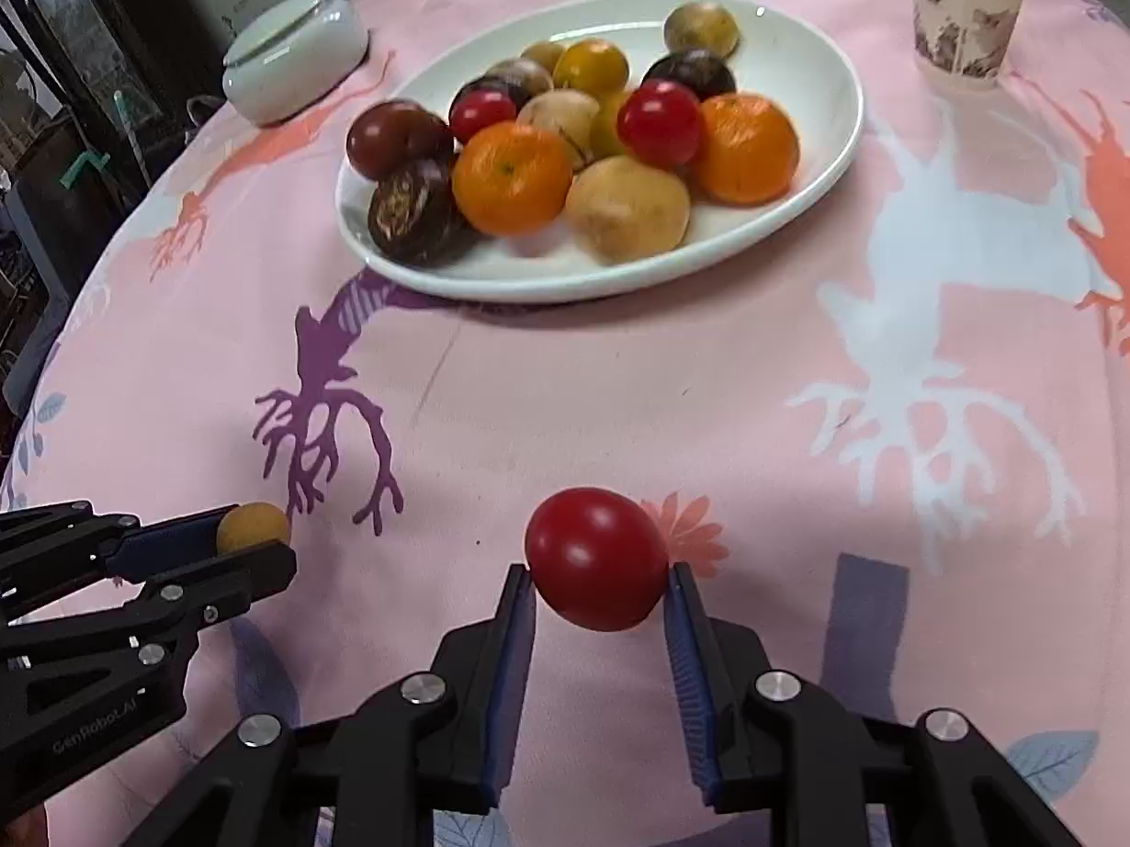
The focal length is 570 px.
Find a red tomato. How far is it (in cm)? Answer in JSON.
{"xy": [597, 560], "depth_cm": 11.2}
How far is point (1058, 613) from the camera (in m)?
0.127
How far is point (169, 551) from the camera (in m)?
0.145
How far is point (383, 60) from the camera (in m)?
0.358
